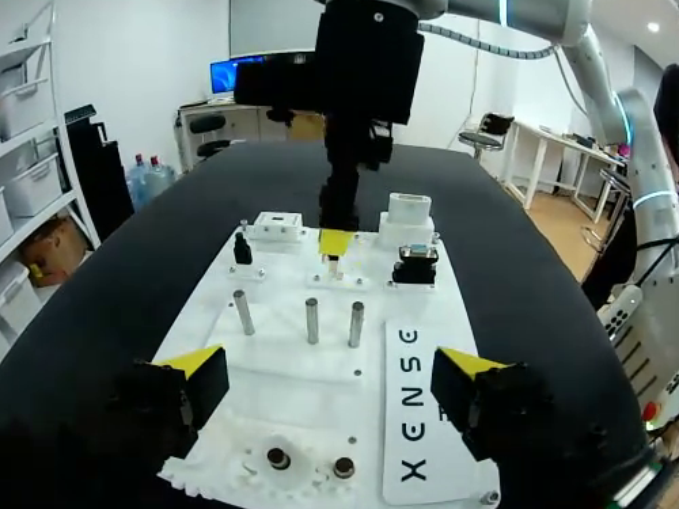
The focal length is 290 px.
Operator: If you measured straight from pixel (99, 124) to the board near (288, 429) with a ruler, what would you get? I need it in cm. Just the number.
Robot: 196.4
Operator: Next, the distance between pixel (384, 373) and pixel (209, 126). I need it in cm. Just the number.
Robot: 224.6
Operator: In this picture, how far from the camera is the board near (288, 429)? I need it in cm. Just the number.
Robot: 15.0
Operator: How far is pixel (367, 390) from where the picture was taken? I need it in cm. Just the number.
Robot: 17.7
